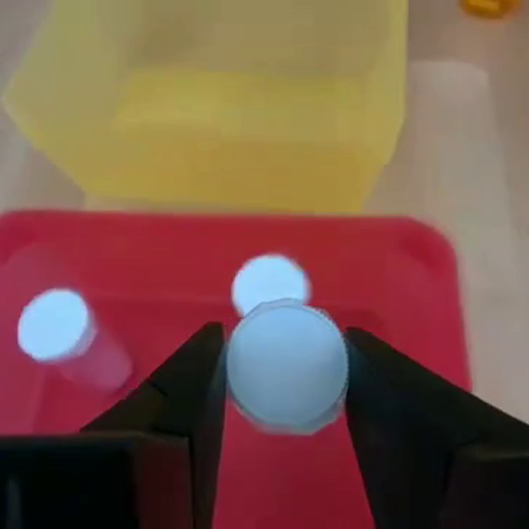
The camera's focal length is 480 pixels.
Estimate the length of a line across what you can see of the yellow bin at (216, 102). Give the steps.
Physical size ~ 18.0 cm
Opposite edges: (6, 105), (403, 105)
Size in the image = 403 - 6 = 397 px
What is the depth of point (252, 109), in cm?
29.4
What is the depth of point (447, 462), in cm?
6.2
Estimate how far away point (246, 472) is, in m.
0.200
